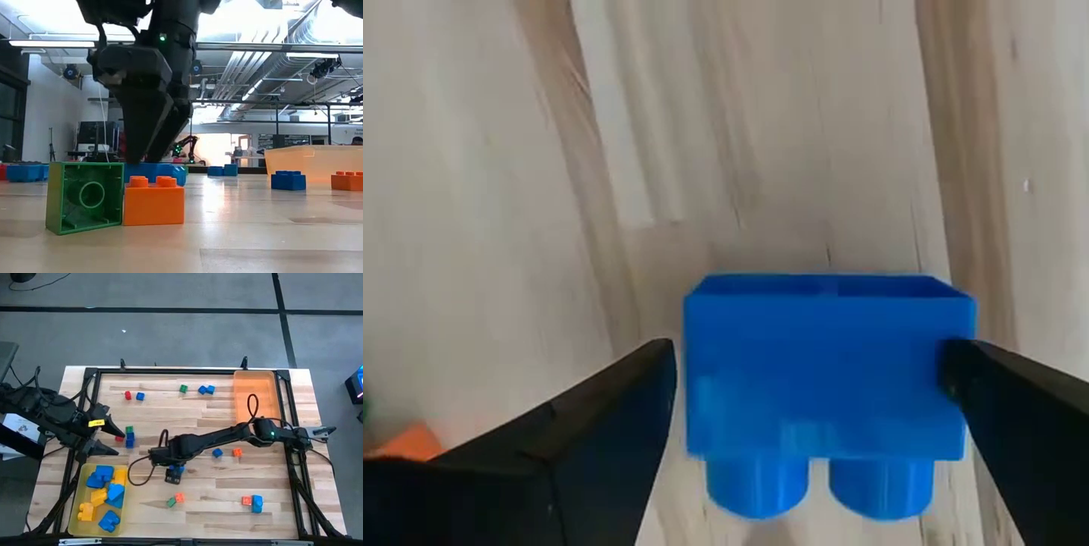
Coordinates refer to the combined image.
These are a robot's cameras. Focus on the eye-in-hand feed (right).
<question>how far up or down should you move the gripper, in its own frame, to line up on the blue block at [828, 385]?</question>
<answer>0.5 cm down.</answer>
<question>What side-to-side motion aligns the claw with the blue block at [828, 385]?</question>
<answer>0.1 cm right.</answer>
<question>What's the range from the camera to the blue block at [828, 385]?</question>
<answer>10.8 cm.</answer>
